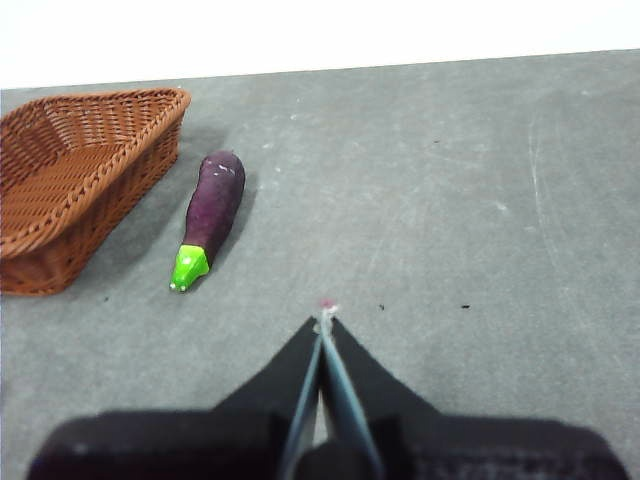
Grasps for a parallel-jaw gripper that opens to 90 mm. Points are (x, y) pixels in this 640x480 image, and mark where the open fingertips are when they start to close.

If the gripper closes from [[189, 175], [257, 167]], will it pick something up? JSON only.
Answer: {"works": false, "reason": "slips"}

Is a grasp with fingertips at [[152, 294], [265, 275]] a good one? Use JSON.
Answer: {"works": false, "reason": "slips"}

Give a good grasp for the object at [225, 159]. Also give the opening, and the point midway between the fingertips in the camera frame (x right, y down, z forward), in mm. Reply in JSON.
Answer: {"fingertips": [[178, 215], [263, 207]], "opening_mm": 73, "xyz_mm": [-90, -23, 381]}

